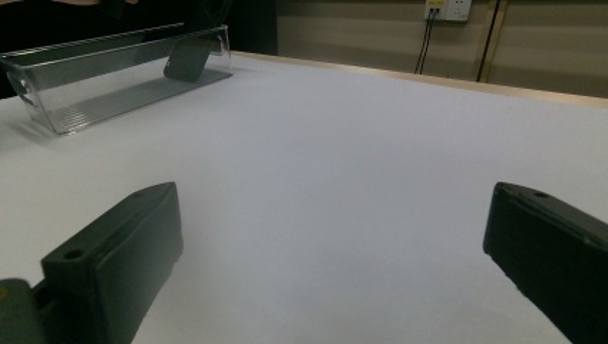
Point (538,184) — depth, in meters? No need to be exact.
0.22

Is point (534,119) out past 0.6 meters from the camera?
no

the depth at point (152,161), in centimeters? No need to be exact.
28

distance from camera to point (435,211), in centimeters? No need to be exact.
20

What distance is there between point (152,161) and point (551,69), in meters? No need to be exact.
1.50

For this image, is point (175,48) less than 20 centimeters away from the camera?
no

